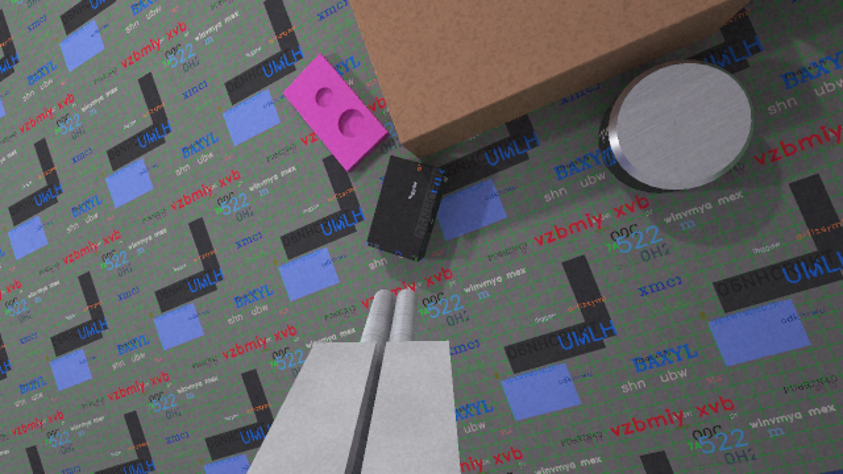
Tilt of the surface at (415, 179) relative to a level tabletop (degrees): 0
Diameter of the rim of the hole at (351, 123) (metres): 0.025
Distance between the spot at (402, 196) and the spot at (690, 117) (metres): 0.202
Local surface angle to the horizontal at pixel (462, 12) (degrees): 0
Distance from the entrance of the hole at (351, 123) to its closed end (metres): 0.005
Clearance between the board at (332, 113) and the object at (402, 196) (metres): 0.022
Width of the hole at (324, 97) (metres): 0.018
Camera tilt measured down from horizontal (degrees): 77
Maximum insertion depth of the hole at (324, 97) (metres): 0.004
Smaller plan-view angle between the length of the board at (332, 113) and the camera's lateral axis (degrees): 50
